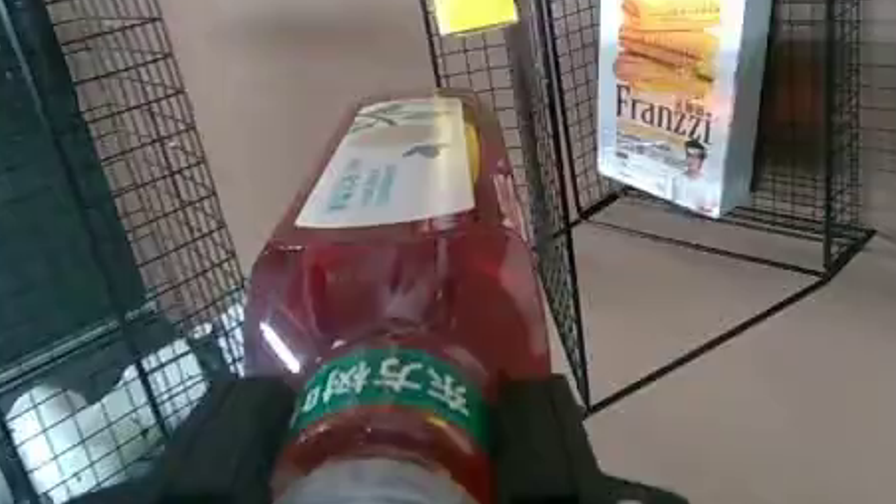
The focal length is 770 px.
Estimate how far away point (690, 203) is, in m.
0.50
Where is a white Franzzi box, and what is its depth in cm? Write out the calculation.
Location: (682, 14)
Opposite edges: (600, 74), (759, 90)
Size in the image = sqrt((759 - 600)**2 + (90 - 74)**2) = 160 px
Real size ~ 10.1 cm
Depth = focal length * real size / size in the image = 770 * 10.1 / 160 = 48.6 cm
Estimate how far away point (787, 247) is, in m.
0.51
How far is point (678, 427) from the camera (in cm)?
64.9
